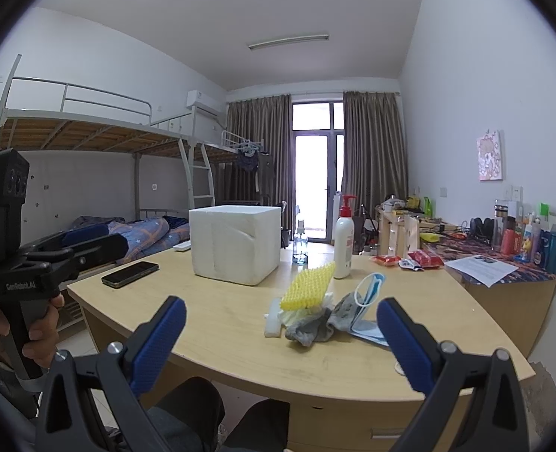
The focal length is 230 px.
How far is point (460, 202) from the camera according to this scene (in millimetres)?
1410

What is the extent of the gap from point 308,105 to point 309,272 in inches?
166.65

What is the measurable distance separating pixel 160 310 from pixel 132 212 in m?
2.988

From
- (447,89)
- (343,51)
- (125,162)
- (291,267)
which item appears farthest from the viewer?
(343,51)

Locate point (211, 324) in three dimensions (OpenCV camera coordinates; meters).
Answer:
(-0.106, 0.155, 0.328)

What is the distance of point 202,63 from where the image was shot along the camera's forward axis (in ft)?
9.778

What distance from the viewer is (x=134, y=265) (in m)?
0.542

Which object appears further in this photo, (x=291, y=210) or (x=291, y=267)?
(x=291, y=210)

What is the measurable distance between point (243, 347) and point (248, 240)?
234mm

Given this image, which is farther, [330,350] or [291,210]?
[291,210]

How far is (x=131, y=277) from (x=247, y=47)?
3.544 meters

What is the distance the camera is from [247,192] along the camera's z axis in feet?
13.938

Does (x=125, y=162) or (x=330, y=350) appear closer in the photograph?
(x=330, y=350)

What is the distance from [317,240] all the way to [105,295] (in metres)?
3.860

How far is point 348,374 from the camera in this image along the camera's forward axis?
0.219 metres

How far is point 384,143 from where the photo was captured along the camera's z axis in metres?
3.355

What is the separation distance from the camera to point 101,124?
1159mm

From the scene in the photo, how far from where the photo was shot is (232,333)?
0.309 meters

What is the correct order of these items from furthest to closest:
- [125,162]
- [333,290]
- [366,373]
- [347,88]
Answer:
[347,88] → [125,162] → [333,290] → [366,373]

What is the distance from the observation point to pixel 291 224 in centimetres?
410.1

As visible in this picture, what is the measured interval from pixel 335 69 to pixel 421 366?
4293 mm

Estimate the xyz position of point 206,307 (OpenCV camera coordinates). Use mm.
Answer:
(-130, 147, 384)

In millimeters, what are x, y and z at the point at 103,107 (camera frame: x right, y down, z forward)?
(-2039, -1401, 1832)
